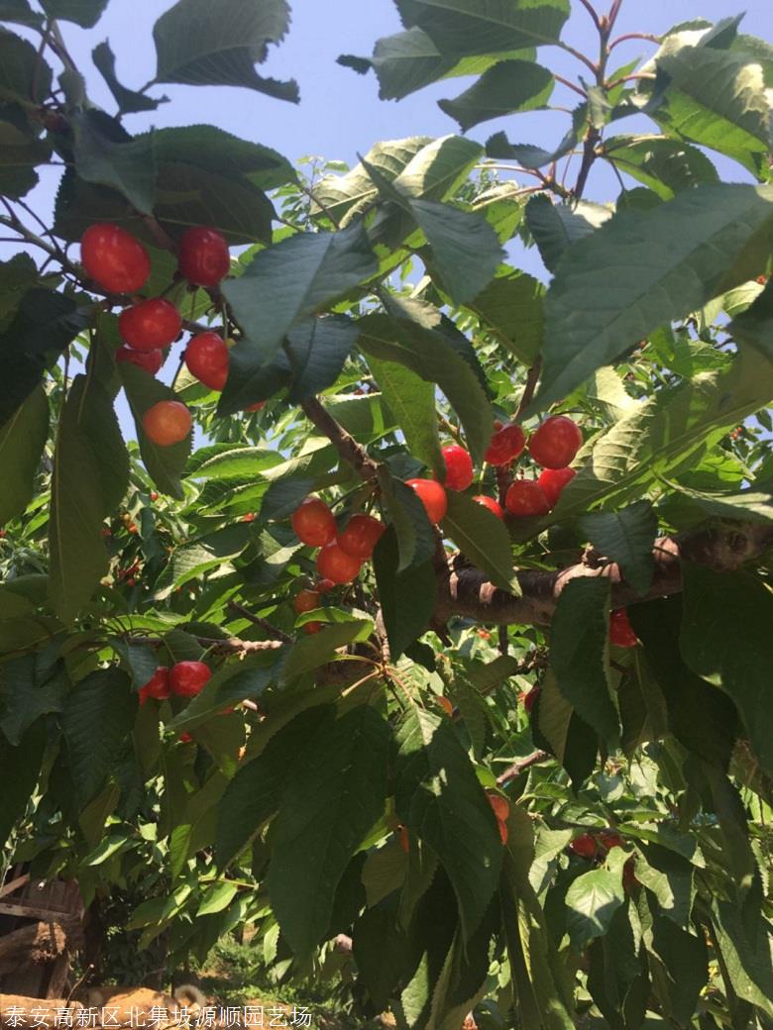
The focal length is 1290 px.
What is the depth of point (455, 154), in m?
0.44
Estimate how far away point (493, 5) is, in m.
0.41
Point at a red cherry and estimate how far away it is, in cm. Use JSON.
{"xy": [114, 258], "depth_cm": 38.5}
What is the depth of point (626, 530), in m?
0.41
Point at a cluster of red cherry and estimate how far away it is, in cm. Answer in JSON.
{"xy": [161, 313], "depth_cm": 39.9}
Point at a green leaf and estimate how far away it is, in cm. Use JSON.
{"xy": [325, 820], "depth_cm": 43.5}
